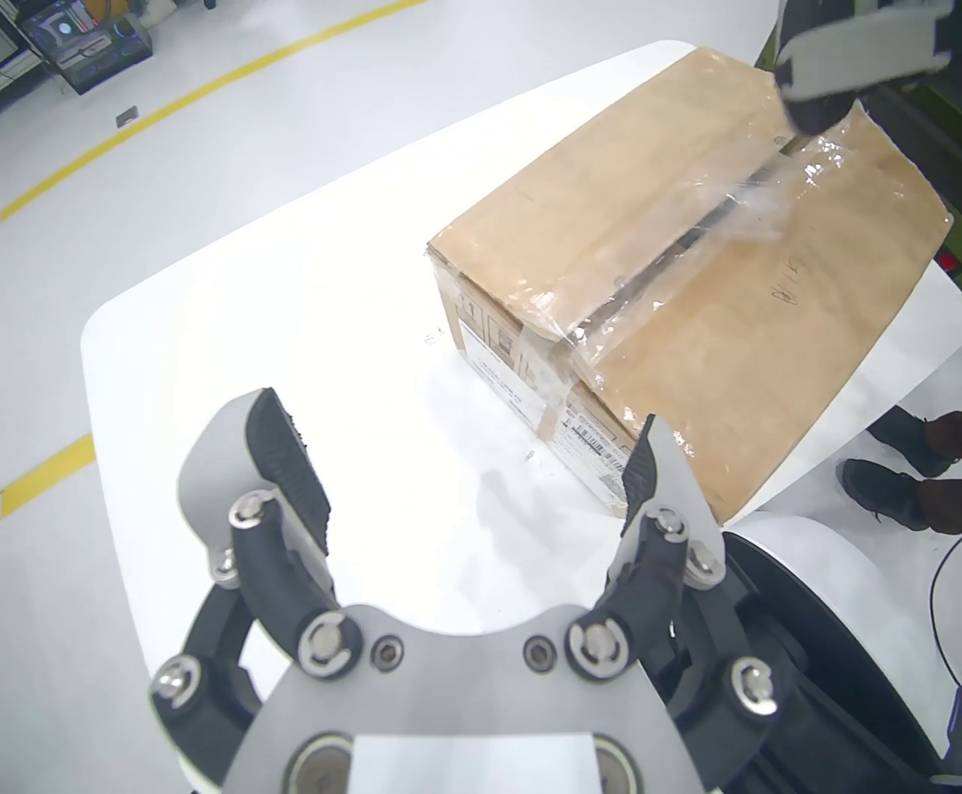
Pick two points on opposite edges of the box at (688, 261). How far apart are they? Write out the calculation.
Actual size ≈ 24.4 cm
Edge pixels: (570, 134), (824, 407)
Size in the image = sqrt((824 - 570)^2 + (407 - 134)^2) = 373 px
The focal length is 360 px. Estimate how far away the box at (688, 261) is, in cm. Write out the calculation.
Distance from the camera = focal length * actual size / size in the image = 360 * 24.4 / 373 = 23.5 cm
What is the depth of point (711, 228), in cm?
22.2
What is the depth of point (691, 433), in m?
0.186
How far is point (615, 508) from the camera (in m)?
0.318
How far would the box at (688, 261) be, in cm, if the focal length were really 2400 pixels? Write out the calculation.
Distance from the camera = focal length * actual size / size in the image = 2400 * 24.4 / 373 = 157.0 cm
